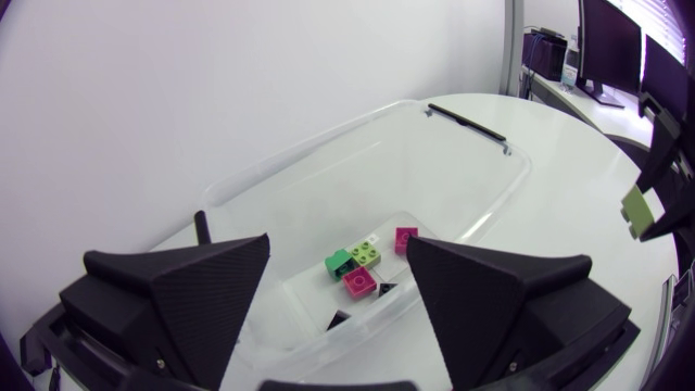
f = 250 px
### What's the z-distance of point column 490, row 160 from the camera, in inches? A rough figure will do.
9

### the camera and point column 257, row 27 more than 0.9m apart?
Nope.

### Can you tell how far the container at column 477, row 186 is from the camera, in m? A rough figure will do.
0.25

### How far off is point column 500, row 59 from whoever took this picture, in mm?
1044

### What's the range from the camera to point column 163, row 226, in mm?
411

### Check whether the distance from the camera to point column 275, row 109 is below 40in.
Yep.

